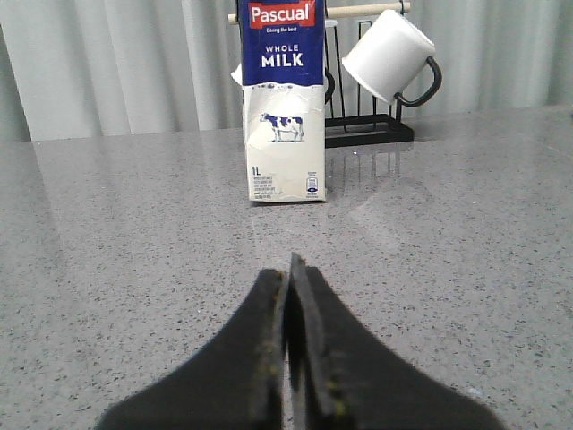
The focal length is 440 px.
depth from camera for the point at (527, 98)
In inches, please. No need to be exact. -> 31 inches
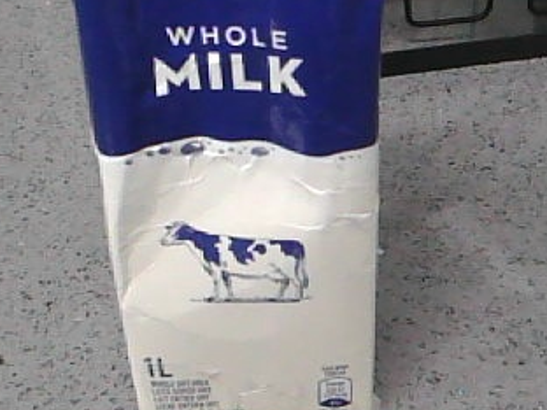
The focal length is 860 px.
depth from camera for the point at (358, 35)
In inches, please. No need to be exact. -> 7 inches
